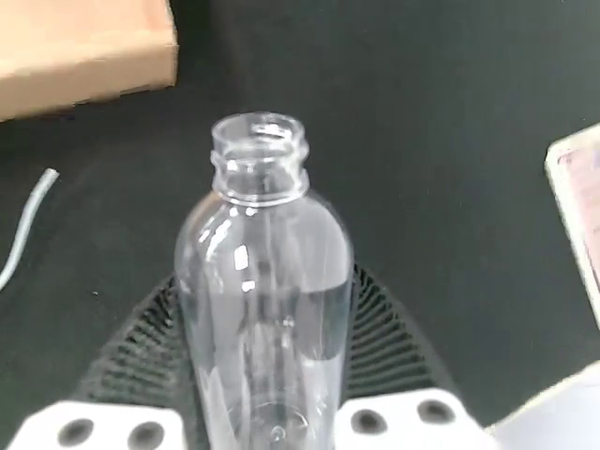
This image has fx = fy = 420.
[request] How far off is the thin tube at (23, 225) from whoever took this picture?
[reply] From the lens, the thin tube at (23, 225) is about 214 mm away.
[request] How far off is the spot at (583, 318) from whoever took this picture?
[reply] From the lens, the spot at (583, 318) is about 302 mm away.
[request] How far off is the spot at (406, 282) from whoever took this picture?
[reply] From the lens, the spot at (406, 282) is about 269 mm away.
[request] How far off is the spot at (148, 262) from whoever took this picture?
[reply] From the lens, the spot at (148, 262) is about 232 mm away.
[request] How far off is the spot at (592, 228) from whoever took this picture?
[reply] From the lens, the spot at (592, 228) is about 305 mm away.
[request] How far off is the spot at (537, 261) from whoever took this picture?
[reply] From the lens, the spot at (537, 261) is about 293 mm away.
